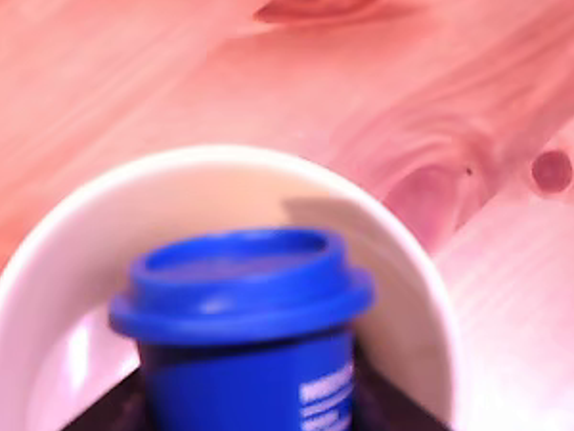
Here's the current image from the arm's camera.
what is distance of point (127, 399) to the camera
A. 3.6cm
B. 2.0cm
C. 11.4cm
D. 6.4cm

C

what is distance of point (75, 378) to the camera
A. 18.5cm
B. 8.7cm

A

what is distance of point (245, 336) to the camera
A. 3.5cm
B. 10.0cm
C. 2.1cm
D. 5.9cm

B

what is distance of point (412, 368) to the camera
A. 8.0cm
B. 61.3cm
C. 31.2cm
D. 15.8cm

D

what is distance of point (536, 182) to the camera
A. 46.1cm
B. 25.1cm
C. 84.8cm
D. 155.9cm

B

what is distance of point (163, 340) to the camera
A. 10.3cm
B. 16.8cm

A

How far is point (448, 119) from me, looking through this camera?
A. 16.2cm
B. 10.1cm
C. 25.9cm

C

